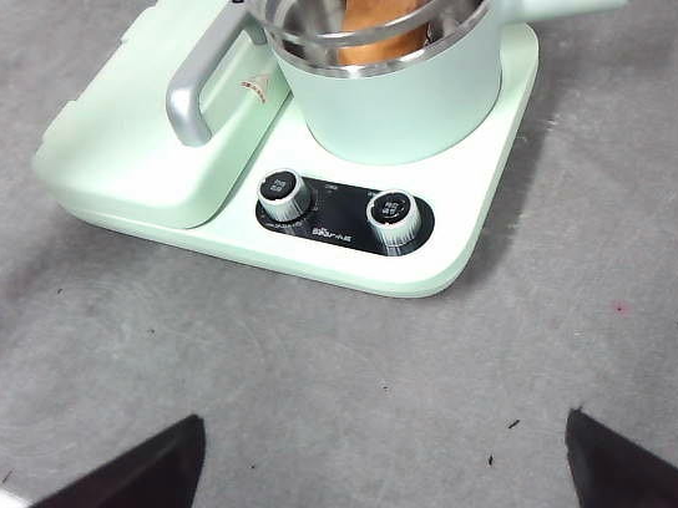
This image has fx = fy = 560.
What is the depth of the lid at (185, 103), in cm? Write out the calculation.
True size: about 17.7 cm
Endpoints: (97, 211), (243, 34)
Apparent size = sqrt((243 - 97)^2 + (211 - 34)^2) = 229 px
Depth = focal length * true size / apparent size = 560 * 17.7 / 229 = 43.3 cm
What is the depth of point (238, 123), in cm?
42.1
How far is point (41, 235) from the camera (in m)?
0.53
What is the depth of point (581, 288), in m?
0.39
